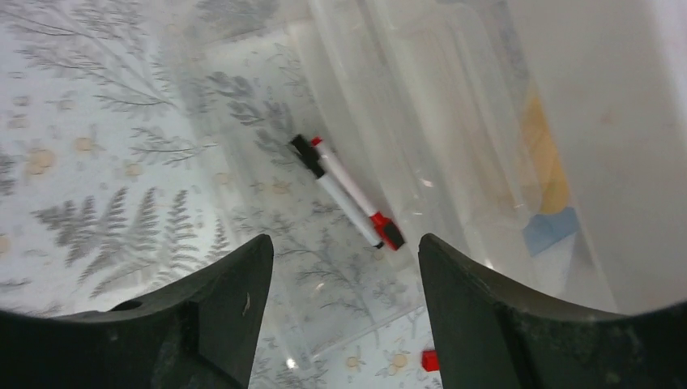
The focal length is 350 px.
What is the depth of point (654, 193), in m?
0.079
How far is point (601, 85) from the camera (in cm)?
8.0
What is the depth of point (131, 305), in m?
0.077
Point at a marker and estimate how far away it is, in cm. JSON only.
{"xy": [387, 230], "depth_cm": 27.2}
